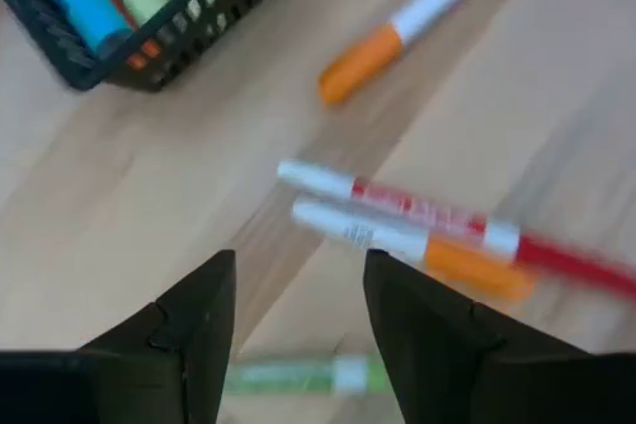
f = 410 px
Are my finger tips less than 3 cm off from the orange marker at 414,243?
no

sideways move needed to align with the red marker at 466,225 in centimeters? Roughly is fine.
right 6 cm

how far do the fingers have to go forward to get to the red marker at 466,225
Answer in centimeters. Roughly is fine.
4 cm

